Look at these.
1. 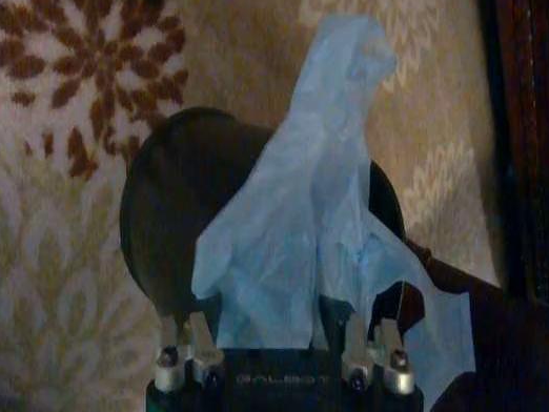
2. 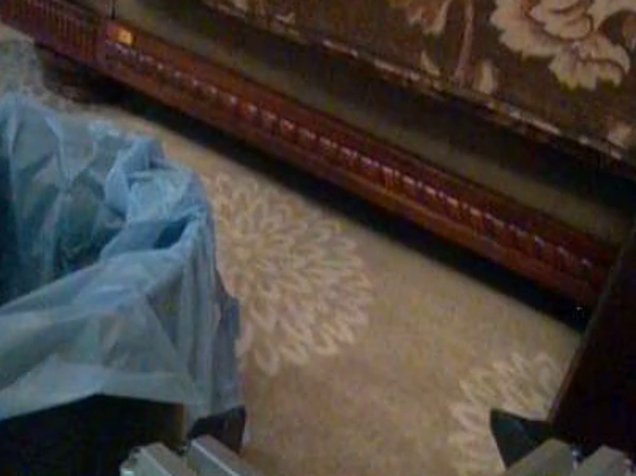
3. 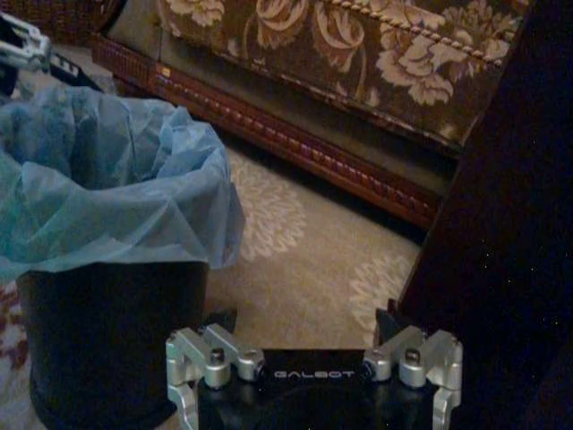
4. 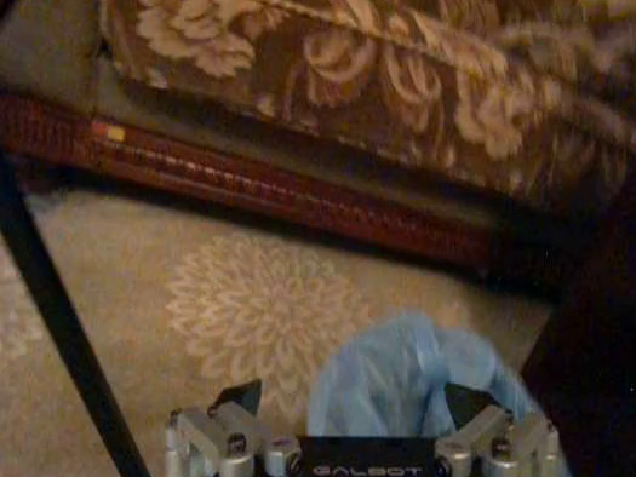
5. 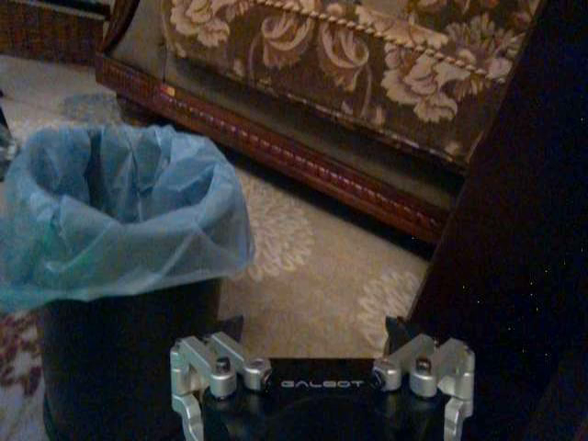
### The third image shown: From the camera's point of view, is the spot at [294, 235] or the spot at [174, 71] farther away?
spot at [174, 71]

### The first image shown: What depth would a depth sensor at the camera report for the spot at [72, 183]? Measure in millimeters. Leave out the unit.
388

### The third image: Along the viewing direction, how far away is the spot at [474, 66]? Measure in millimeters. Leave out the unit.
664

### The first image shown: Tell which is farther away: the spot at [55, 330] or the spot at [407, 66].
spot at [407, 66]

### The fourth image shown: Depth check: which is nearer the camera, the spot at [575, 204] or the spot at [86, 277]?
spot at [86, 277]

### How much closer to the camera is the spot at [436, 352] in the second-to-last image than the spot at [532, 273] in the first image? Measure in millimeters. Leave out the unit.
650

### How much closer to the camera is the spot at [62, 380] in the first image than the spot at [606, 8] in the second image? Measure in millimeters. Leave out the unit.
240

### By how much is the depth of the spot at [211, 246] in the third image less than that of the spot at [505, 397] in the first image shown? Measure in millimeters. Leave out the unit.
240

